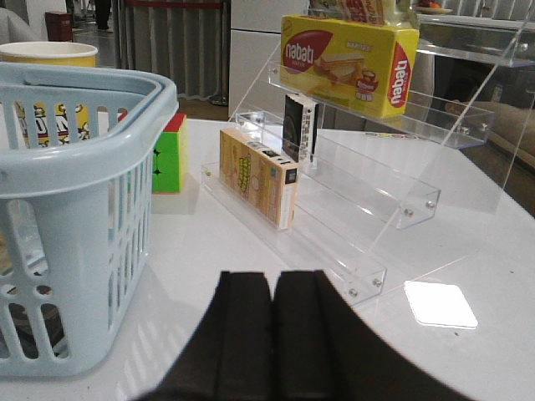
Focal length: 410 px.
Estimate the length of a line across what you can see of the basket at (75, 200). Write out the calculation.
Real size ≈ 25.7 cm
Opposite edges: (88, 68), (88, 368)
Size in pixels = 368 - 68 = 300 px
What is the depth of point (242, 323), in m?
0.09
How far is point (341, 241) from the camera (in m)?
0.49
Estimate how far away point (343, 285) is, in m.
0.42
